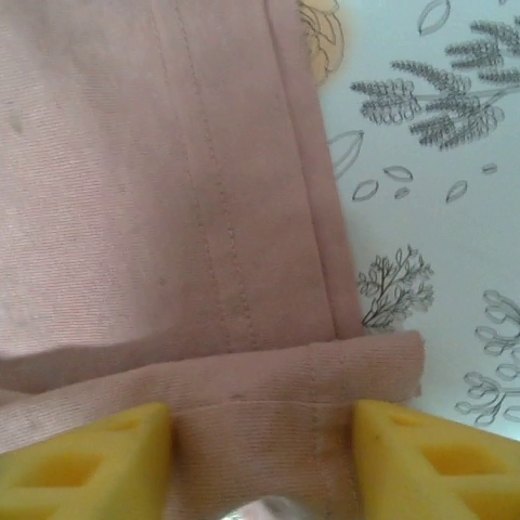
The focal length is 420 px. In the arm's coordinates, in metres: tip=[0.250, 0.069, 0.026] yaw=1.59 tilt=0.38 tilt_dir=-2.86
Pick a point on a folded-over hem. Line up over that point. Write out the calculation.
Folded-over hem: pixel (265, 379)
Spot straight below the gripper: (263, 420)
Gap right in the picture: about 0.001 m
Gap up in the picture: about 0.009 m
Picture right, in the arm's axes = (cos(yaw), sin(yaw)) = (cos(1.59), sin(1.59)) = (-0.019, 1.000)
Picture up, in the arm's axes = (-sin(yaw), cos(yaw)) = (-1.000, -0.019)
Move = gap right * picture right + gap up * picture up = 0.001 * (-0.019, 1.000) + 0.009 * (-1.000, -0.019) = (-0.009, 0.001) m
New position = tip + move = (0.250, 0.069) + (-0.009, 0.001) = (0.241, 0.070) m
Distance to move = sqrt((-0.009)^2 + 0.001^2) = 0.009 m
Lined up before the move (within 0.02 m)? 0.009 < 0.02, so yes
